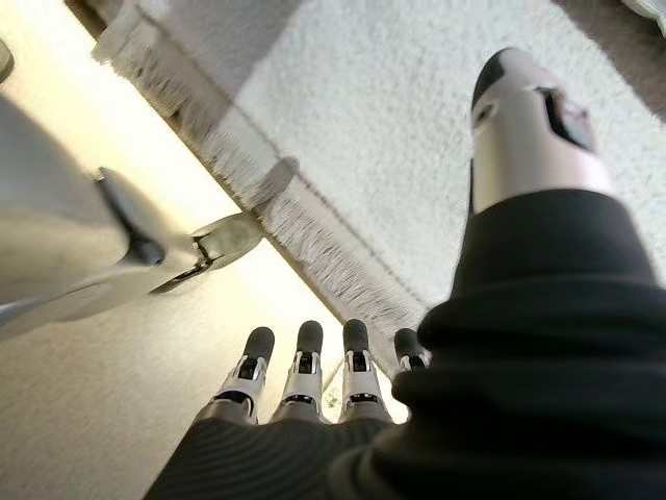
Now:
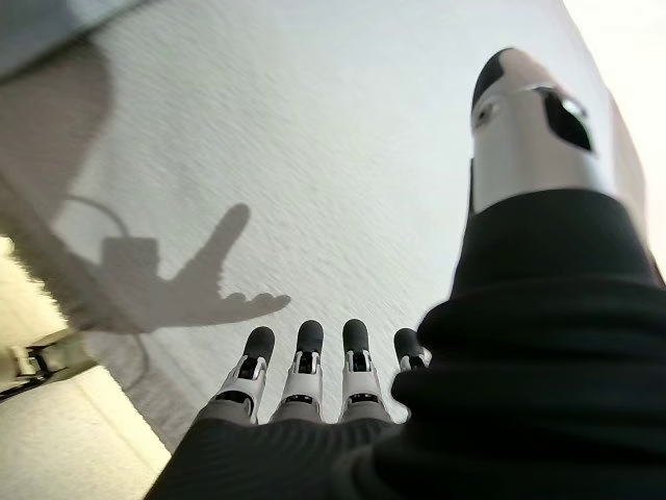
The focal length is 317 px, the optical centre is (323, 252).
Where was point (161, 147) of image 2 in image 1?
out of view
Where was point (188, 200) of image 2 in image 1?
[384, 28]
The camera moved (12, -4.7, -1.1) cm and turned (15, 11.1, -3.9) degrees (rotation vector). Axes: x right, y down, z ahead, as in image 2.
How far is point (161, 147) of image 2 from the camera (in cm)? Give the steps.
In image 1: out of view, so can't triangulate
Depth: about 27.4 cm
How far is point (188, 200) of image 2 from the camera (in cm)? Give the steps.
In image 1: (384, 28)
Lens distortion: small
Corrected for the turn = (384, 28) rotated by (-15, -11.1, 3.9) degrees = (328, 140)
Shift in x = 328 - 188 = 140 px
Pixels from centre = 328 - 323 = 5 px
Depth = (focal length * move right - pixels from centre * move ahead) / shift = (317 * 12 - 5 * (-1.1)) / 140 = (3804 - (-5.5)) / 140 = 3809.5 / 140 = 27.2 cm
